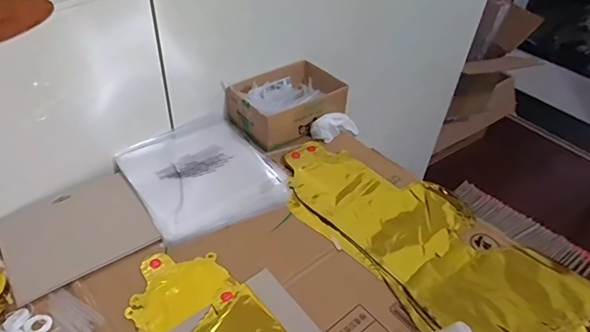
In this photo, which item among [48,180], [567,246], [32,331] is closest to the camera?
[32,331]

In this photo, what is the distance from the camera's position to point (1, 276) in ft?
1.640

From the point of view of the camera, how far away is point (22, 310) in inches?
19.16

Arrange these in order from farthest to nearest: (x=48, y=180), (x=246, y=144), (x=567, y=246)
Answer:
1. (x=567, y=246)
2. (x=246, y=144)
3. (x=48, y=180)

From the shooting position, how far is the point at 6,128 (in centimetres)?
59.6

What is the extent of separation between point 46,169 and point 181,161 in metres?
0.208

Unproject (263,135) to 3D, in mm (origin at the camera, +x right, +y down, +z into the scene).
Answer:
(-55, -53, 742)

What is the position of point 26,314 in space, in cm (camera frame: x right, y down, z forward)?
(-32.0, 17.7, 48.5)

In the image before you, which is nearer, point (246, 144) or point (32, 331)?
point (32, 331)

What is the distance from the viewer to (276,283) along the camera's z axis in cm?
54.8

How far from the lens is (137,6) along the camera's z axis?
63.4cm

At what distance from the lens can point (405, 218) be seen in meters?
0.657

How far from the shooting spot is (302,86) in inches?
34.22

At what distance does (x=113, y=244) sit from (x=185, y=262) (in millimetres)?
111

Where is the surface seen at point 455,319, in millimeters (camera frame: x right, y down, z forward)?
(194, 187, 549)

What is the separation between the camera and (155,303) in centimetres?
51.6

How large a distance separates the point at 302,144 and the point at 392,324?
13.43 inches

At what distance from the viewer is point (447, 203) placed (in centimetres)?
69.1

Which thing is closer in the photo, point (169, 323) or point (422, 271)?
point (169, 323)

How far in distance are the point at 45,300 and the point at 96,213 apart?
5.91 inches

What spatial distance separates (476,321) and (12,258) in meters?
0.600

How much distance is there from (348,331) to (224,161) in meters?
0.332

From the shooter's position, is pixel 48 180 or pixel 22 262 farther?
pixel 48 180
